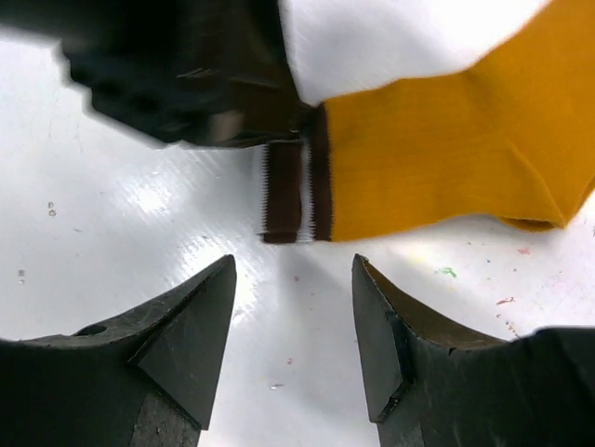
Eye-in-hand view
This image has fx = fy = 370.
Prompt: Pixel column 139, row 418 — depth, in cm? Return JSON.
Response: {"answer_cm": 6.9}

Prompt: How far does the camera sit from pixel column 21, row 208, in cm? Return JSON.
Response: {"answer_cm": 21.7}

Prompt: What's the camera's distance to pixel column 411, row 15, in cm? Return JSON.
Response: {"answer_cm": 20.1}

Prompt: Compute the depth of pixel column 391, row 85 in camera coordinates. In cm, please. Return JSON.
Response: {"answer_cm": 19.3}

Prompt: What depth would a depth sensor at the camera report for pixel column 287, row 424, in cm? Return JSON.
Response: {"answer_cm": 18.7}

